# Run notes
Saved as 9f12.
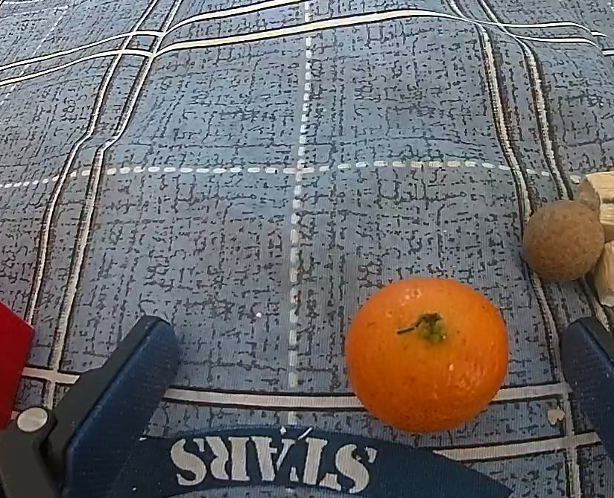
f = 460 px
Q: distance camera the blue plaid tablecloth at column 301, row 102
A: The depth is 6.1 inches.
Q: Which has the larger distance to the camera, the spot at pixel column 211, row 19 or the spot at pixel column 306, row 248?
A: The spot at pixel column 211, row 19 is more distant.
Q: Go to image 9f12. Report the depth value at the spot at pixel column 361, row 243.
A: The spot at pixel column 361, row 243 sits about 5.0 inches away.
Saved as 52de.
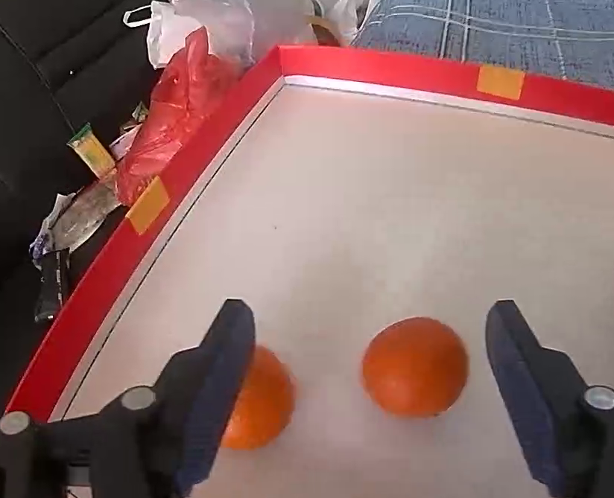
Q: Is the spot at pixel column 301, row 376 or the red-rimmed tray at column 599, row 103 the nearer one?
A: It looks like the spot at pixel column 301, row 376 is nearer.
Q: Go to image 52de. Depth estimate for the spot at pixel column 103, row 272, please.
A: It's roughly 6.9 inches from the lens.
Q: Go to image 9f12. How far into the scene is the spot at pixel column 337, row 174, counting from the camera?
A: Estimated at 5.5 inches.
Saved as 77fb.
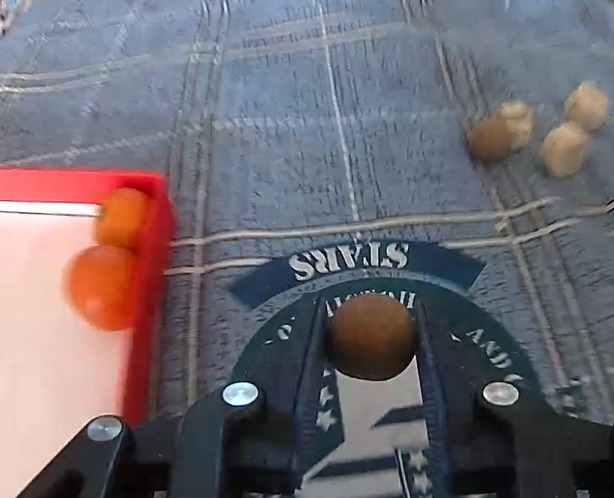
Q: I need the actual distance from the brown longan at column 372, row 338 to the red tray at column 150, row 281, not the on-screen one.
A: Roughly 3.7 inches in a straight line.
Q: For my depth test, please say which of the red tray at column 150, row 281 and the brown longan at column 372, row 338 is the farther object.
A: The red tray is deeper.
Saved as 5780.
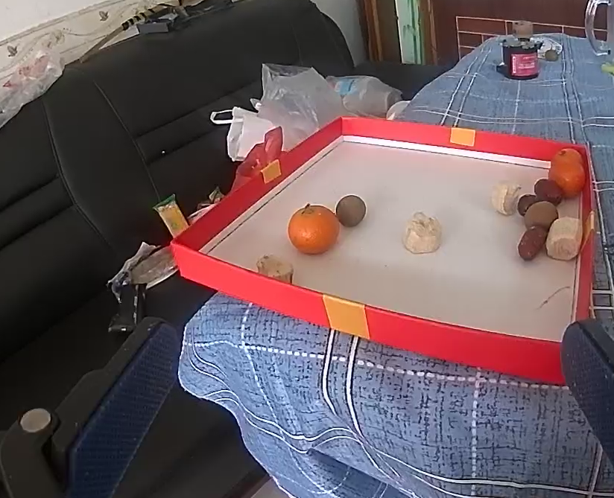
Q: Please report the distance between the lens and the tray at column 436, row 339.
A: 8.8 inches from the camera.
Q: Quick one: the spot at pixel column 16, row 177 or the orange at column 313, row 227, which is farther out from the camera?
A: The spot at pixel column 16, row 177 is deeper.
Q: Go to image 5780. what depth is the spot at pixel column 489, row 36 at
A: Its depth is about 49.4 inches.
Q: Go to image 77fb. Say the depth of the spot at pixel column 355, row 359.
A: 4.5 inches or so.
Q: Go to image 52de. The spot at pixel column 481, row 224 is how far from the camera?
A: It's 7.4 inches away.
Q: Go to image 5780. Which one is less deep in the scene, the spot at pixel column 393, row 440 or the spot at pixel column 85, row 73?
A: The spot at pixel column 393, row 440 is closest.
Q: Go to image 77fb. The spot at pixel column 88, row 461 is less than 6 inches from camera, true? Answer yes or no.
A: yes
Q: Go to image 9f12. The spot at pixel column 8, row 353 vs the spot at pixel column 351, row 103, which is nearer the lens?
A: The spot at pixel column 8, row 353 is closer.
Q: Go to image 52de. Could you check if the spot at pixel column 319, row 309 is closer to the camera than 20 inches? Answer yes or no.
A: yes
